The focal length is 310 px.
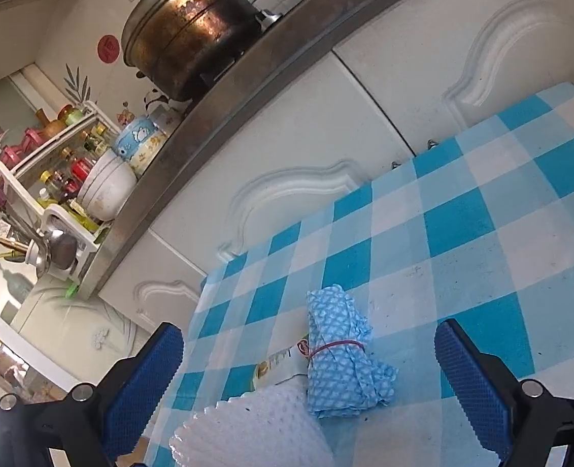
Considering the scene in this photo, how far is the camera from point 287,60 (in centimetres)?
28.6

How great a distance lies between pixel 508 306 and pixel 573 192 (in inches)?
4.05

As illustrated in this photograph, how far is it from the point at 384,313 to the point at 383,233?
91mm

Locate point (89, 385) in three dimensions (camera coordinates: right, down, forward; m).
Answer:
(-0.057, 0.042, 0.068)

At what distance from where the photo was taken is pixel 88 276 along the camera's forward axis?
65.9 centimetres

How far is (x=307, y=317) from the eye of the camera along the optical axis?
0.955 ft

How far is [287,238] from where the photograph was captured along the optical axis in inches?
17.11

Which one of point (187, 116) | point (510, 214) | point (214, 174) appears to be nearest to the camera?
point (510, 214)

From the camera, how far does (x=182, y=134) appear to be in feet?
1.188

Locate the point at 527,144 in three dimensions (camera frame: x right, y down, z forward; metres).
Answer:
(0.216, -0.083, 0.213)

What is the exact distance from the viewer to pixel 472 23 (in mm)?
230

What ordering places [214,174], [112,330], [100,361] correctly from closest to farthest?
[214,174] < [100,361] < [112,330]

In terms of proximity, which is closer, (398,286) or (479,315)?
(479,315)

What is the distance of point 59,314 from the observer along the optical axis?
0.716m

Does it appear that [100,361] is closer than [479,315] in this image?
No

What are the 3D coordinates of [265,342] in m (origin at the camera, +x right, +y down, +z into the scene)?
(-0.023, 0.112, 0.311)

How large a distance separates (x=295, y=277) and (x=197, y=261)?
268 mm

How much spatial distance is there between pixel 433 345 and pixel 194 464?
166 mm

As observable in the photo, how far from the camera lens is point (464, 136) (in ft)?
0.955

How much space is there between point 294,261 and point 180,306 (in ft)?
1.361

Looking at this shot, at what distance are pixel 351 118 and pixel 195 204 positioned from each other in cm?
26.5

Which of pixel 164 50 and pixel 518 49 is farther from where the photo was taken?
pixel 164 50

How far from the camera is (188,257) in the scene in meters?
0.555
